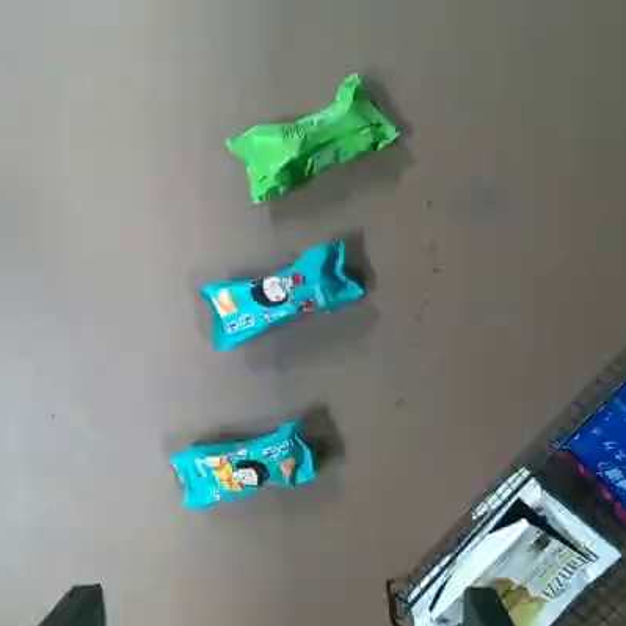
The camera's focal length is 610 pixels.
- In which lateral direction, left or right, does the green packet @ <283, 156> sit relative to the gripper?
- To line up with the green packet @ <283, 156>, the gripper must shift left.
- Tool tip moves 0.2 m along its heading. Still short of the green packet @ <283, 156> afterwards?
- Yes
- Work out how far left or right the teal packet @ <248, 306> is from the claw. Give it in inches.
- To be in line with the teal packet @ <248, 306>, the fingertips should slide 2.1 in to the left.
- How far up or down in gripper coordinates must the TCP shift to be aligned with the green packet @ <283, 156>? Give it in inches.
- The gripper's vertical error to the green packet @ <283, 156>, expressed in its own frame, is 7.5 in up.
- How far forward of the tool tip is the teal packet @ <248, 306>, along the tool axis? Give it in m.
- The axial distance from the jaws to the teal packet @ <248, 306> is 0.347 m.
